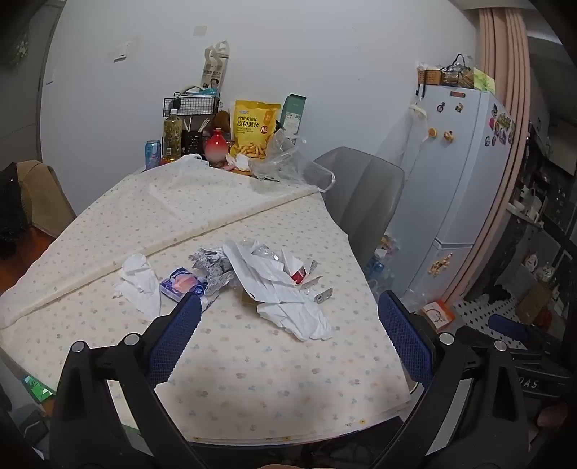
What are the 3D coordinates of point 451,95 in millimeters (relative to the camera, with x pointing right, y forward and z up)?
(878, 777, 733)

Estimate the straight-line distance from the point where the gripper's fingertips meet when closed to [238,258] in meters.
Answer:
0.160

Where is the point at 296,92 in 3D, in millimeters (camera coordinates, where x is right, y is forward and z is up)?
(42, 992, 723)

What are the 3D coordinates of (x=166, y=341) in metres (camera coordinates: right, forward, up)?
(-0.048, 0.071, -0.044)

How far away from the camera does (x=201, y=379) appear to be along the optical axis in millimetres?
191

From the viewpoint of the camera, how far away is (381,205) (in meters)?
0.774

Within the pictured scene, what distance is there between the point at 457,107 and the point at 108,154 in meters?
1.972

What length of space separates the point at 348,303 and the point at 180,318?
302mm

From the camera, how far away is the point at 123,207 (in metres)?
0.450

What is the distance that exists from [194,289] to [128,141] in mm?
1182

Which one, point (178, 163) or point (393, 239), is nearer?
point (178, 163)

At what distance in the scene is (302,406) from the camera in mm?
185

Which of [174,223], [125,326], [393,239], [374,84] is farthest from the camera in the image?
[393,239]

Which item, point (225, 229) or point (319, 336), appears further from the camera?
point (225, 229)

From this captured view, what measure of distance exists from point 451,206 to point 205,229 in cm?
110.2

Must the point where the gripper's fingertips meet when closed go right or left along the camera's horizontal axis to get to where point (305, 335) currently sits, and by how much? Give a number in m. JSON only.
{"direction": "right", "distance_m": 0.021}

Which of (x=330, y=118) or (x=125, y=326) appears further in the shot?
(x=330, y=118)

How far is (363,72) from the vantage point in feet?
3.158

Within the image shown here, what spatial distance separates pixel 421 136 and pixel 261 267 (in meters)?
1.255

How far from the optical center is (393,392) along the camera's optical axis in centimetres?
20.2

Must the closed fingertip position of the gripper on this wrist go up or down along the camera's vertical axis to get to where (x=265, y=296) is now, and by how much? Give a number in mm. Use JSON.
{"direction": "down", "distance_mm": 45}

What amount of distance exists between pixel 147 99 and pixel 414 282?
1825 mm

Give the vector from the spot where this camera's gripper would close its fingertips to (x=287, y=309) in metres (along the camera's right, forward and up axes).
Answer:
(-0.001, 0.136, -0.063)

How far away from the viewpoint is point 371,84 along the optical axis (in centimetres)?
100.4

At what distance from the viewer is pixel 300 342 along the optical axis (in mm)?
262

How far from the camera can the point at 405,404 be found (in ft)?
0.606

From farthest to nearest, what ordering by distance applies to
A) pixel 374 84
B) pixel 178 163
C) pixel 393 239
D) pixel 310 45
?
pixel 393 239, pixel 374 84, pixel 310 45, pixel 178 163
